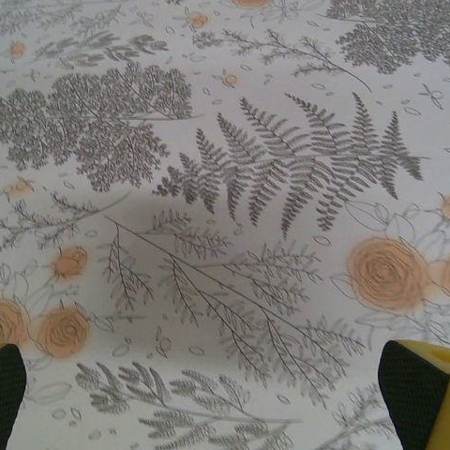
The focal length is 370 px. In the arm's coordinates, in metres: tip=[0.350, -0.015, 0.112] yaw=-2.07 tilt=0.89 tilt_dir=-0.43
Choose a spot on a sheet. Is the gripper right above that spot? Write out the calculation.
Sheet: at (200, 201)
Going straight down, the gripper lands at: (216, 376)
Error right in the picture ≈ -0.006 m
Error up in the picture ≈ 0.099 m
Picture right, in the arm's axes = (cos(yaw), sin(yaw)) = (cos(-2.07), sin(-2.07)) = (-0.479, -0.878)
Picture up, in the arm's axes = (-sin(yaw), cos(yaw)) = (0.878, -0.479)
Move = error right · picture right + error up · picture up = -0.006 · (-0.479, -0.878) + 0.099 · (0.878, -0.479) = (0.090, -0.042) m
New position = tip + move = (0.350, -0.015) + (0.090, -0.042) = (0.440, -0.057) m
Distance to move = √(0.090² + (-0.042)²) = 0.099 m
Lined up (within 0.02 m)? 0.099 ≥ 0.02, so no
